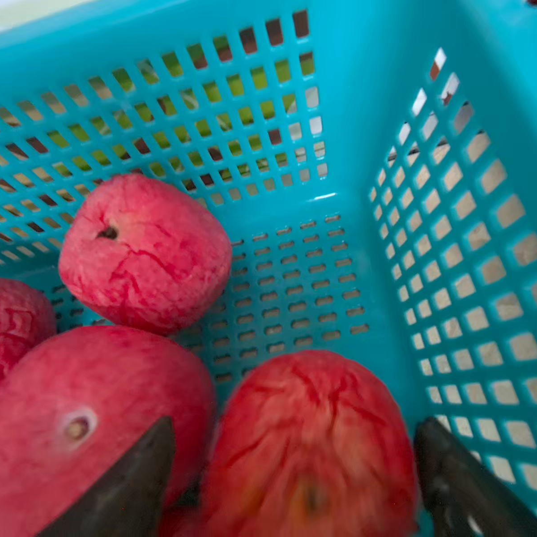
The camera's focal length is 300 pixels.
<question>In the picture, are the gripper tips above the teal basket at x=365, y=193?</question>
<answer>no</answer>
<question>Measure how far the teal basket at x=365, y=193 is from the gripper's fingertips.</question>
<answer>12.0 cm</answer>
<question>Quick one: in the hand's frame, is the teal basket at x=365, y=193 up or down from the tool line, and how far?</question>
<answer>up: 4.6 cm</answer>
